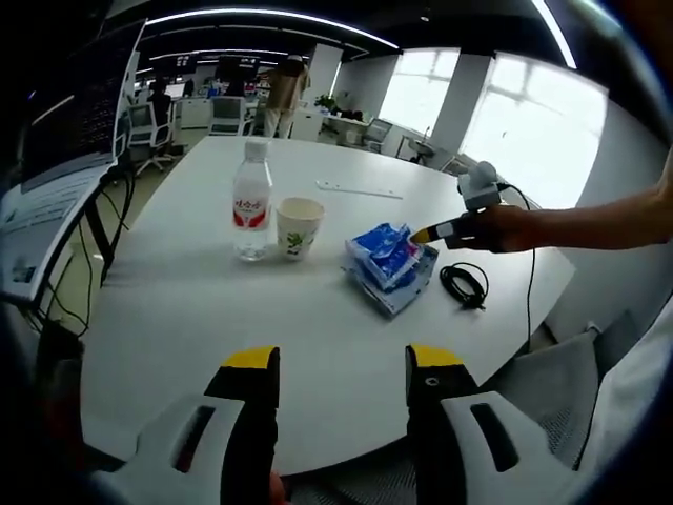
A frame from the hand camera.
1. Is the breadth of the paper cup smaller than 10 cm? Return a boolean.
true
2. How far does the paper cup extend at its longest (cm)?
approx. 9.3 cm
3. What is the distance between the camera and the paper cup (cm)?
approx. 31.9 cm
